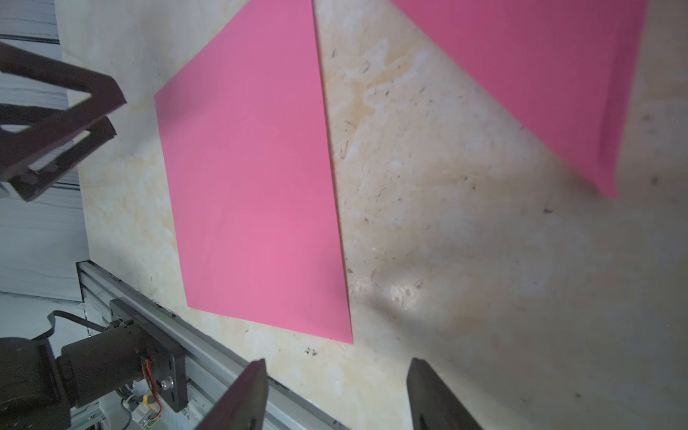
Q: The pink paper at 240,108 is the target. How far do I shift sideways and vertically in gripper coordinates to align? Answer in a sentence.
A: In the end effector's frame, pointing the fingers straight at the pink paper at 240,108 calls for a shift of 65 millimetres to the left and 82 millimetres up.
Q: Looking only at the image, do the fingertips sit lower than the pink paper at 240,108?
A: Yes.
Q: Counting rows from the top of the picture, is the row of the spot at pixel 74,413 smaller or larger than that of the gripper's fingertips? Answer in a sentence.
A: The row number is larger for the spot at pixel 74,413.
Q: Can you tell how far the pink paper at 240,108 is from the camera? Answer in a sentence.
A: The camera is 154 millimetres from the pink paper at 240,108.
